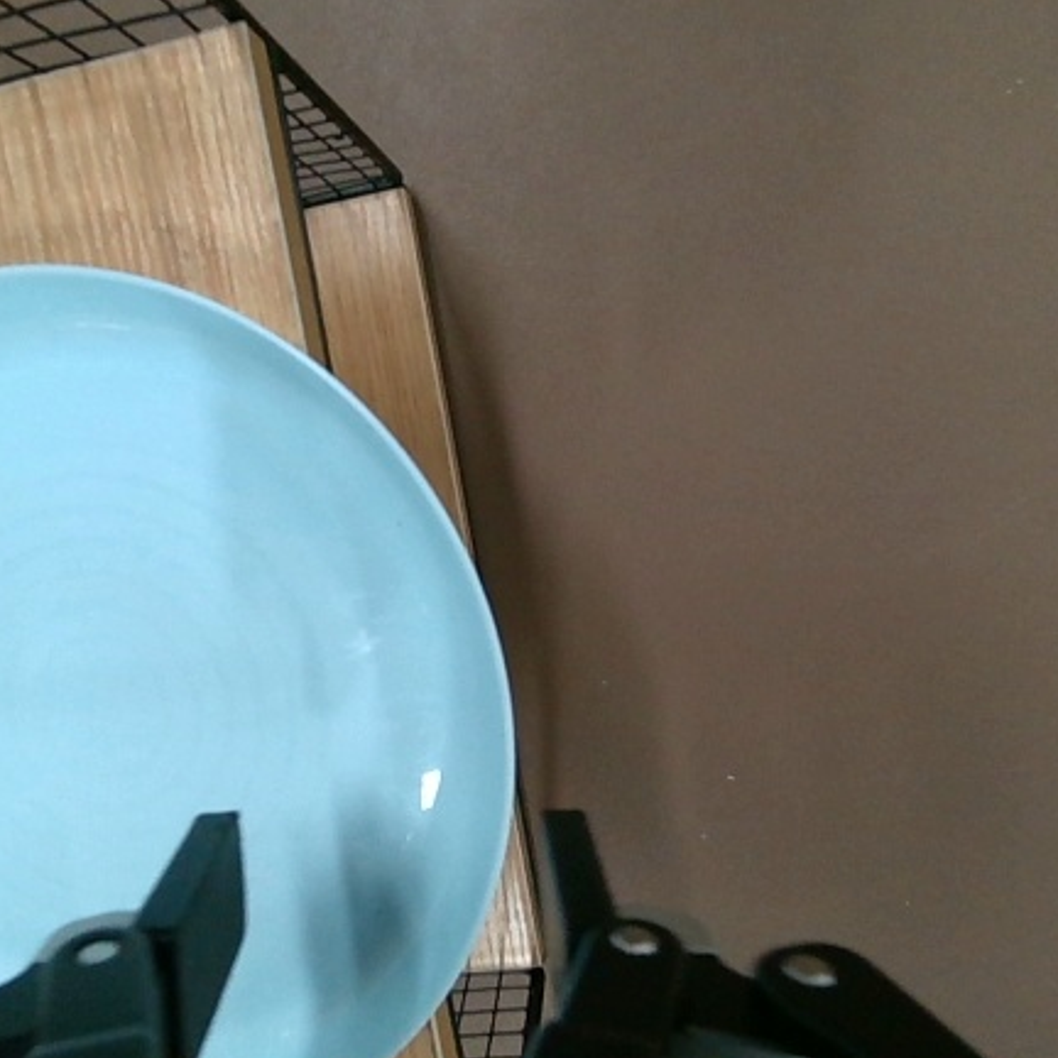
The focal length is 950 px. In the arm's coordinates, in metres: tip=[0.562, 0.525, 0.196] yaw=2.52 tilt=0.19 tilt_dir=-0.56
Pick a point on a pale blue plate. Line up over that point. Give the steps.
Pale blue plate: at (57, 574)
Where the gripper would land: (419, 797)
Offset right in the picture ≈ -0.078 m
Offset up in the picture ≈ 0.042 m
Picture right, in the arm's axes = (cos(yaw), sin(yaw)) = (cos(2.52), sin(2.52)) = (-0.813, 0.582)
Picture up, in the arm's axes = (-sin(yaw), cos(yaw)) = (-0.582, -0.813)
Move = offset right × picture right + offset up × picture up = -0.078 × (-0.813, 0.582) + 0.042 × (-0.582, -0.813) = (0.039, -0.080) m
Goal = tip + move = (0.562, 0.525) + (0.039, -0.080) = (0.601, 0.445) m
Distance to move = √(0.039² + (-0.080)²) = 0.089 m
Lined up before moving (within 0.02 m)? 0.089 ≥ 0.02, so no
